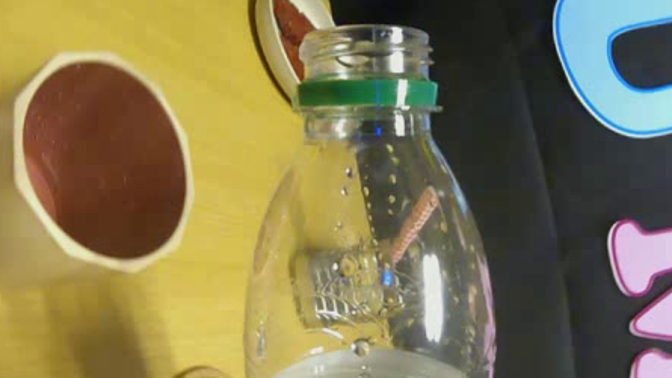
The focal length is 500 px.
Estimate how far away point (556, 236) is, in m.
0.62
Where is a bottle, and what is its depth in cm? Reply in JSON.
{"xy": [367, 310], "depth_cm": 9.6}
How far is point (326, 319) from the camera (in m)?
0.10
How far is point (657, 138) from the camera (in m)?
0.59
